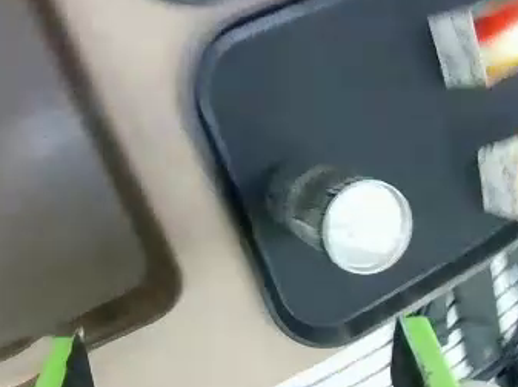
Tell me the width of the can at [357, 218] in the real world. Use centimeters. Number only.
4.5
